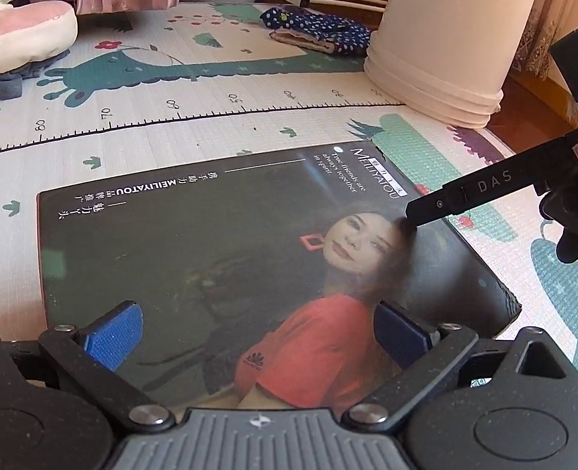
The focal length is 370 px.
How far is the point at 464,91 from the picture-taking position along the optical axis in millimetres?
618

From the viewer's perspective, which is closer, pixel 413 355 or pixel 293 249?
pixel 413 355

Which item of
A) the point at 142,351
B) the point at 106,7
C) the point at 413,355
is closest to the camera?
the point at 413,355

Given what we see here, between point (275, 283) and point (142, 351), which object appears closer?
point (142, 351)

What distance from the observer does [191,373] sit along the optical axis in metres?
0.160

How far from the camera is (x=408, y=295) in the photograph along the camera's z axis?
218mm

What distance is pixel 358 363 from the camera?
0.597 feet

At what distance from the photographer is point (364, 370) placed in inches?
7.07

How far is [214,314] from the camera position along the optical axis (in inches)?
7.20

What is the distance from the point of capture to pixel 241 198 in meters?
0.242

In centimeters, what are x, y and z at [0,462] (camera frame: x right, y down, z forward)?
(-4.4, 3.8, 3.7)

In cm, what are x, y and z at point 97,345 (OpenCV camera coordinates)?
(-5.6, 3.3, 9.7)

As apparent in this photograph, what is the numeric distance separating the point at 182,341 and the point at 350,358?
0.083m

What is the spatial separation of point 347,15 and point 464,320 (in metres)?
1.190

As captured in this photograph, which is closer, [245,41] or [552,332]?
[552,332]

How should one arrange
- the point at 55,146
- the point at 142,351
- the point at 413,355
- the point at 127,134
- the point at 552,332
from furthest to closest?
the point at 127,134
the point at 55,146
the point at 552,332
the point at 142,351
the point at 413,355

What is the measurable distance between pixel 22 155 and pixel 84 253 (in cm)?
31.3

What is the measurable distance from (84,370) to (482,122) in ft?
2.657

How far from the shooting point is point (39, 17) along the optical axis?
1.433ft

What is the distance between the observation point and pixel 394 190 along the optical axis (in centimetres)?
28.4

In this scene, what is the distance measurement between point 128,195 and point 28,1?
2.120ft

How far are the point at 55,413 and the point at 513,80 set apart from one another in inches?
62.81

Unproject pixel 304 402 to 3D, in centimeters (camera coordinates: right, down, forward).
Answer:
(0.8, 7.8, 16.2)
